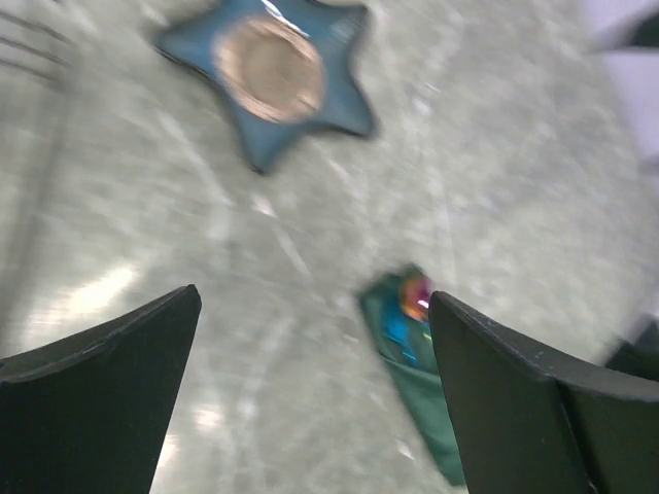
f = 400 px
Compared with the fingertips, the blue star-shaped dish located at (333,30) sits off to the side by 6 mm right.
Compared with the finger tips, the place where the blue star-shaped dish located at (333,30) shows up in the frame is higher.
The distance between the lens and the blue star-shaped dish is 411 mm.
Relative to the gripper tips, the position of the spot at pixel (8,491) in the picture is lower.
